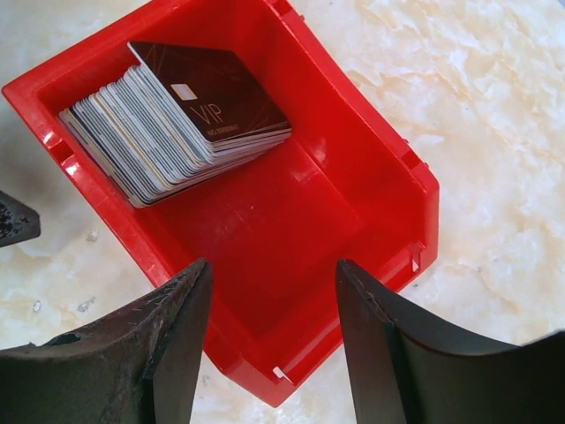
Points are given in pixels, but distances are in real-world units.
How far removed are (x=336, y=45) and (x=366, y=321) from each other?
213 mm

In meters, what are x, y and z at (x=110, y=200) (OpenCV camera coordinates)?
(-0.066, -0.004, 0.146)

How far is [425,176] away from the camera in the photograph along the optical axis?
16.7 cm

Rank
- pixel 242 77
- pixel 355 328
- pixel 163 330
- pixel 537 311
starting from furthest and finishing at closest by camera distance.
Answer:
1. pixel 537 311
2. pixel 242 77
3. pixel 355 328
4. pixel 163 330

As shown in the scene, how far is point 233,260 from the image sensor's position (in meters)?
0.23

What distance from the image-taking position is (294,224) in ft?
0.76

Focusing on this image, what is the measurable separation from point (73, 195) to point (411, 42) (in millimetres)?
242

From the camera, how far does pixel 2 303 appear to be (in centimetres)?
20.6

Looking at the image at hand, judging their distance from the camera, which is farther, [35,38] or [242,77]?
[35,38]

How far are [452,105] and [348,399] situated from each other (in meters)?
0.20

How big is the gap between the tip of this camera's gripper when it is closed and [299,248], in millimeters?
83

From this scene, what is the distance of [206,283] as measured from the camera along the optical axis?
13.7 centimetres

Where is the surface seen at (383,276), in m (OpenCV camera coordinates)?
(0.052, 0.033, 0.194)

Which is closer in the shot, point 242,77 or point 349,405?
point 242,77

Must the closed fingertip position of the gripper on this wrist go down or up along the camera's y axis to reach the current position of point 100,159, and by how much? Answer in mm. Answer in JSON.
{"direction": "up", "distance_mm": 43}

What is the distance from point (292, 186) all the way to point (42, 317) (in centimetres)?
15.8

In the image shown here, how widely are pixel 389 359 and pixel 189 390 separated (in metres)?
0.06

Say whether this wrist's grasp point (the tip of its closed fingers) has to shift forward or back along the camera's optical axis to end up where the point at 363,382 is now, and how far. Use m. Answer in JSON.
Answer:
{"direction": "back", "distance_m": 0.044}

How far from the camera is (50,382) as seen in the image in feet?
0.15

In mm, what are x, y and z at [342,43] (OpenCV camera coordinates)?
(41, -114, 258)

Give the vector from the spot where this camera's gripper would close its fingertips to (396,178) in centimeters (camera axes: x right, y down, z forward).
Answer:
(5.6, -3.7, 2.7)

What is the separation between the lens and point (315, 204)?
0.23 m

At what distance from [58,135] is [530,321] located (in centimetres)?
28.8

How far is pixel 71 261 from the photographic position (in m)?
0.21

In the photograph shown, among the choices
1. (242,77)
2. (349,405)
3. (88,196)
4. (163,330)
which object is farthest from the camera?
(349,405)

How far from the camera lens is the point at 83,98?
160mm

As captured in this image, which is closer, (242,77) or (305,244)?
(242,77)
